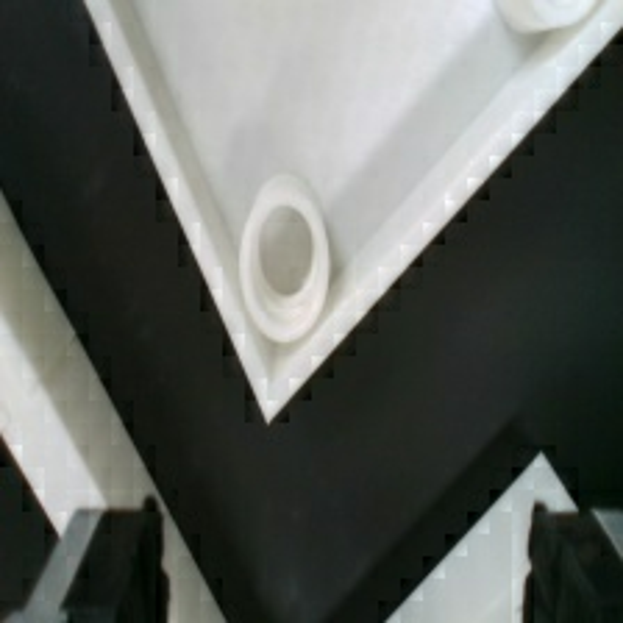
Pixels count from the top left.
Tell me how far into the scene the spot at pixel (x=18, y=26) sits, measured from the camera. Measure in centimeters. It's about 16.5 cm away.
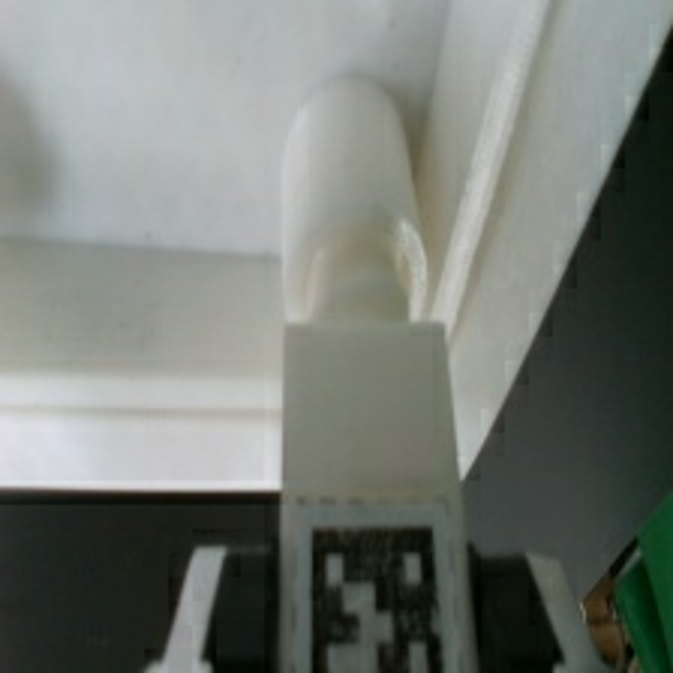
Tell me how far into the scene the spot at pixel (x=509, y=581) sits, measured from the camera. Measure in centimeters. It's about 7.7 cm away.
